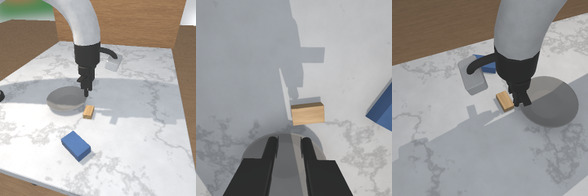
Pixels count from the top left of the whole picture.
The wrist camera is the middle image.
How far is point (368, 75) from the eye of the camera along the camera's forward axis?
18.0cm

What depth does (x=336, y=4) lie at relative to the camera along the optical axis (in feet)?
0.500

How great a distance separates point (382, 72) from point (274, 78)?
16.9 cm

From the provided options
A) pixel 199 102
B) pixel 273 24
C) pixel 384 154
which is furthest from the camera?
pixel 384 154

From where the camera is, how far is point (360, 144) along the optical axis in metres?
0.214

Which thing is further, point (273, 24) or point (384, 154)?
point (384, 154)

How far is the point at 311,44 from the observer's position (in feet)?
0.538

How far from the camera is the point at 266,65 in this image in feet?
0.554

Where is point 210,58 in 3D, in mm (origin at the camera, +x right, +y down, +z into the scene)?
(-128, -60, 162)

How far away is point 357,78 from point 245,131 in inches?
8.31

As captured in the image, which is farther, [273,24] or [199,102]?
[199,102]

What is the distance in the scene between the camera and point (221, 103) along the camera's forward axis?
7.14 inches

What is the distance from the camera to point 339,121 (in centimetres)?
19.9

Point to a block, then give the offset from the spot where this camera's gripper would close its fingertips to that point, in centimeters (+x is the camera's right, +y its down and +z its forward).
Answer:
[308, 113], offset (2.7, -2.5, 4.7)

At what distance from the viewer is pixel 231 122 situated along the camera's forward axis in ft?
0.628

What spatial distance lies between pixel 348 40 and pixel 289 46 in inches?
3.40

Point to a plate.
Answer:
[285,163]

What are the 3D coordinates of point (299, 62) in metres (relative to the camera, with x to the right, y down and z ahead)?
(0.008, -0.054, 0.170)

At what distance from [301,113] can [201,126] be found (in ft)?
0.589
